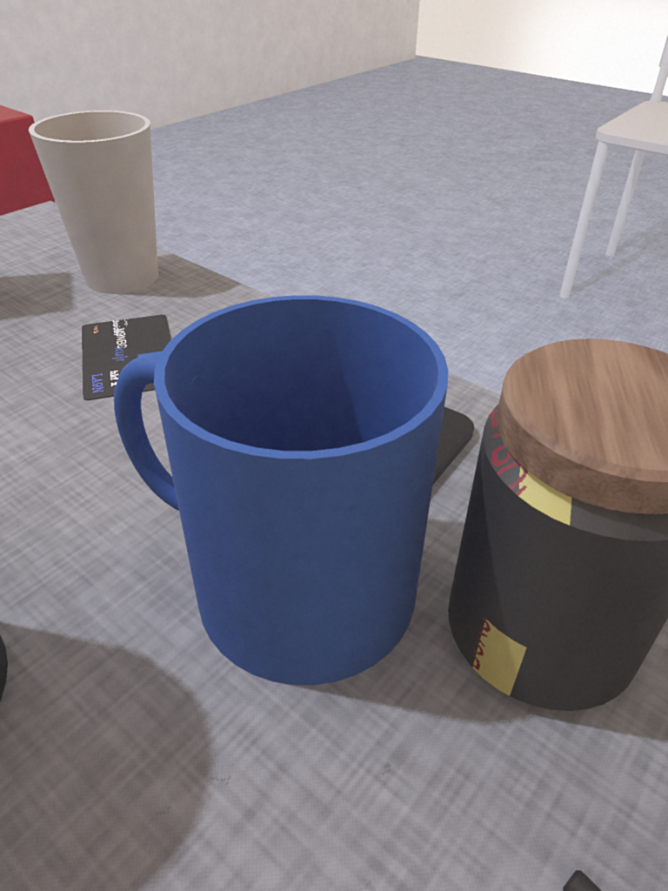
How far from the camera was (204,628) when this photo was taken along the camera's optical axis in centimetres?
25.4

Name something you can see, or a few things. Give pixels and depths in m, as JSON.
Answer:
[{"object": "cup", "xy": [103, 194], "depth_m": 0.413}, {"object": "mug", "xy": [296, 519], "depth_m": 0.182}]

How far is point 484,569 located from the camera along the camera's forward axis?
0.21 m

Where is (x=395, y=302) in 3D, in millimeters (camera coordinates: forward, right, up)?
(1912, 178, 415)

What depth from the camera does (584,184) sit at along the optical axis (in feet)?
8.90

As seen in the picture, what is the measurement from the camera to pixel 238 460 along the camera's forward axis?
17.1cm

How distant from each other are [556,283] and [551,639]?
199.7cm

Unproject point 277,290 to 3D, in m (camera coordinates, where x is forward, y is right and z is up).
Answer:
(1.962, -0.167, 0.462)

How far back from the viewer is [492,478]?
0.627 ft

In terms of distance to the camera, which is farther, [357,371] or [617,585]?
[357,371]

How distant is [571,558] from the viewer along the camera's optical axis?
0.18m

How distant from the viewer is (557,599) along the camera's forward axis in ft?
0.63

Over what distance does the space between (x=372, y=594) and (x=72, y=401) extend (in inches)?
9.09

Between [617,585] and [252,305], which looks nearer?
[617,585]

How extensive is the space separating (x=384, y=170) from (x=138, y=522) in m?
2.81

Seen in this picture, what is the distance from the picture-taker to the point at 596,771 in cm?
21.5

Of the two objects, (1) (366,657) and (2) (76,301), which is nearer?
(1) (366,657)

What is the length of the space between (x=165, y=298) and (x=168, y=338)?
57mm
